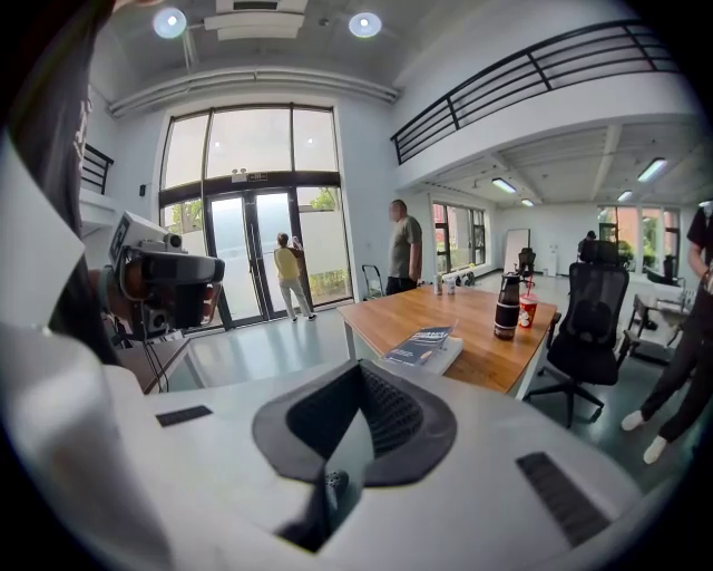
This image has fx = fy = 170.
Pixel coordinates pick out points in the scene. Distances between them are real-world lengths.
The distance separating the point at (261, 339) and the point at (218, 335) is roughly 4 feet.
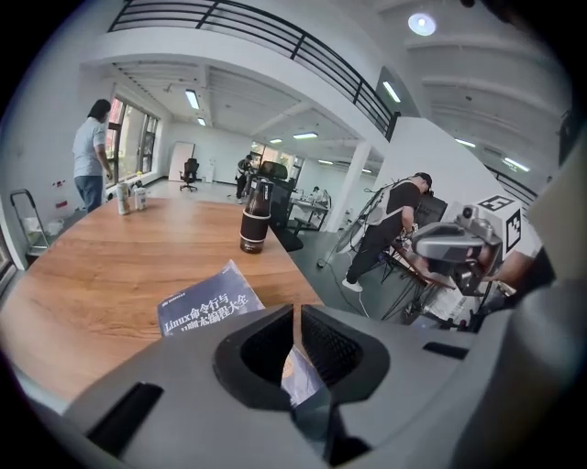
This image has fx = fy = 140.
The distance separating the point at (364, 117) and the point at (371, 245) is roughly 9 feet.
